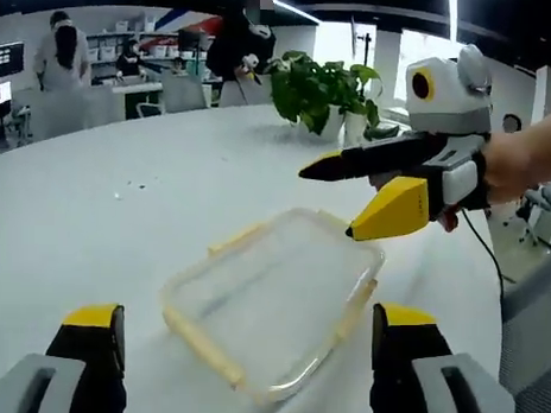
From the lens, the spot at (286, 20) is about 5125 millimetres away.
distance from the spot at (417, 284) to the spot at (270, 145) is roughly 518 millimetres
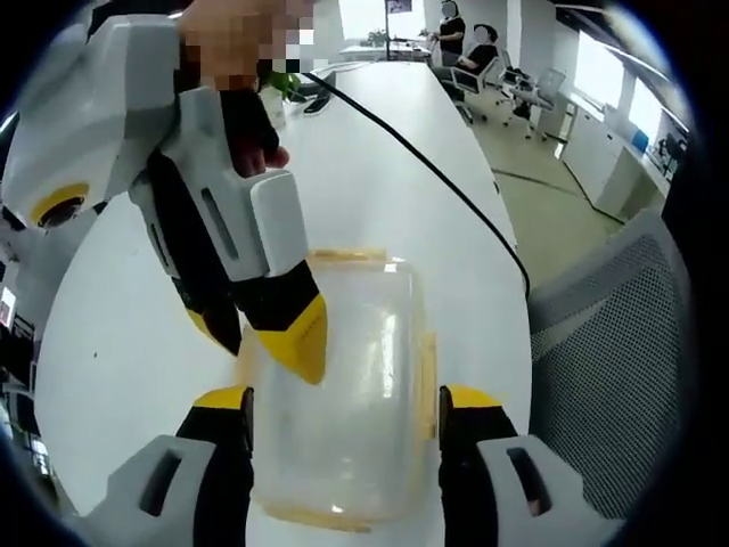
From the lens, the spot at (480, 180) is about 311 millimetres away.
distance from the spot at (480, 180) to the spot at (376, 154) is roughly 171 millimetres
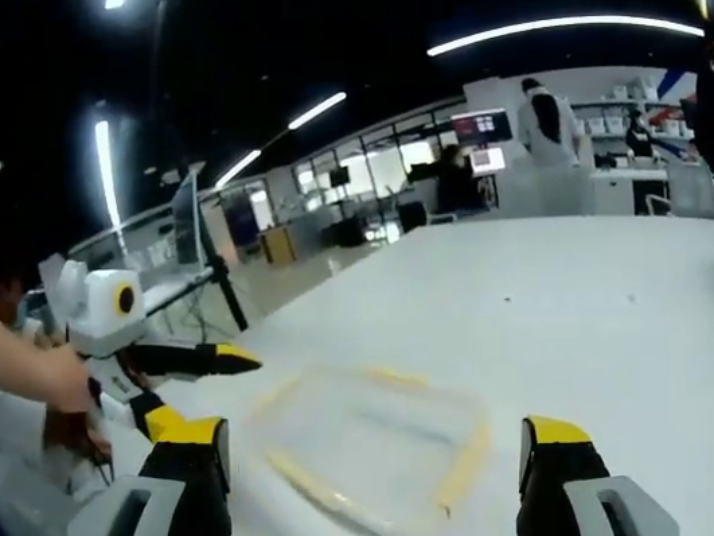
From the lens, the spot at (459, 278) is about 545 millimetres away.
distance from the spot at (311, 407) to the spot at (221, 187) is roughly 5728 millimetres
